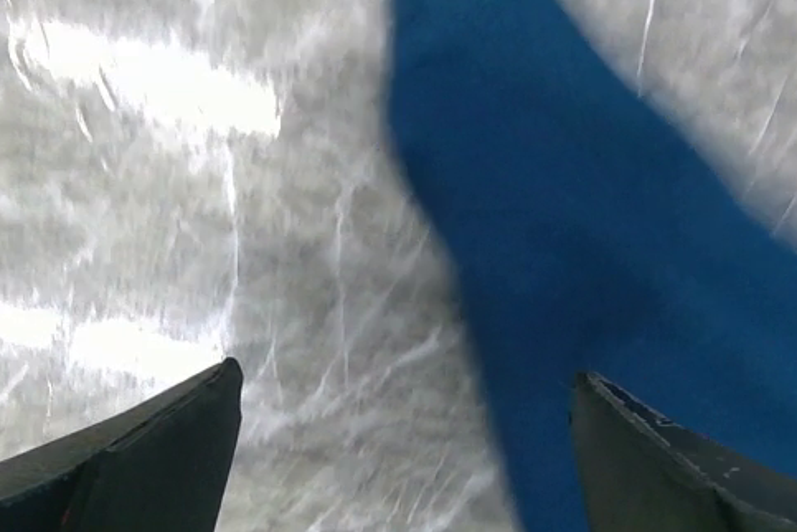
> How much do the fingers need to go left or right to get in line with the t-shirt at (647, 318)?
Right 8.3 cm
